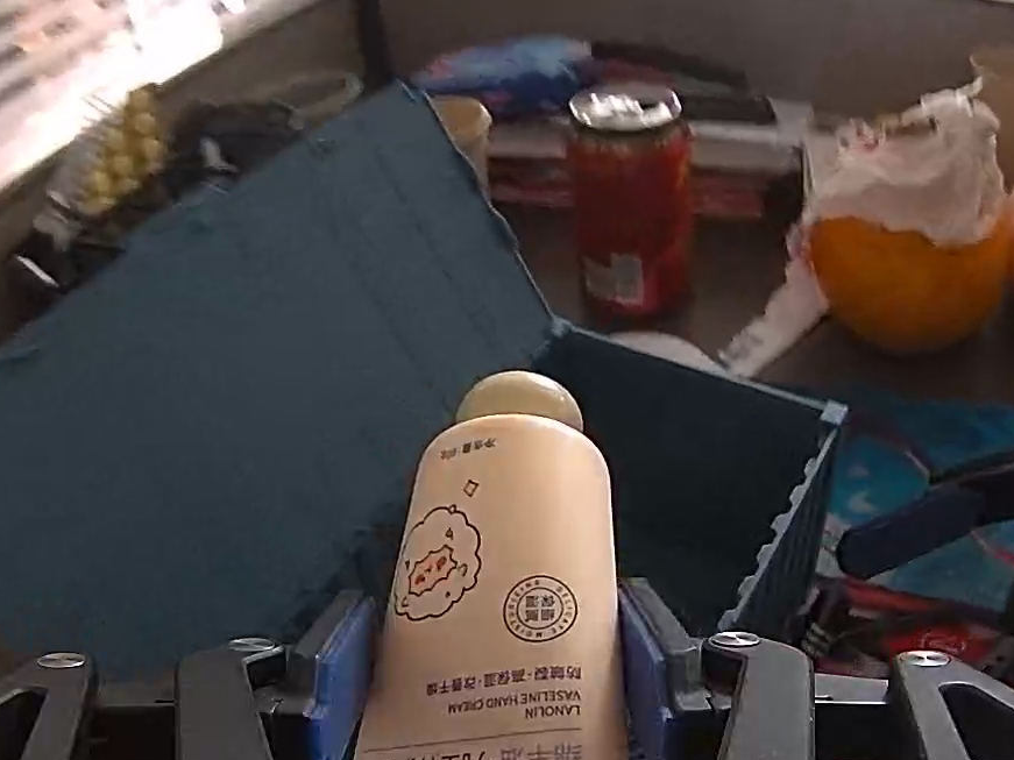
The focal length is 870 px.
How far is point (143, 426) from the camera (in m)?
0.21
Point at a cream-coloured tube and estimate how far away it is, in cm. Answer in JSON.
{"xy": [495, 722], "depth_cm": 10.7}
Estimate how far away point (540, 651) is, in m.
0.11
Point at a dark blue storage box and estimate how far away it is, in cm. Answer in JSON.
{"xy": [191, 454], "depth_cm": 21.5}
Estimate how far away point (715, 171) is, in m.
0.54
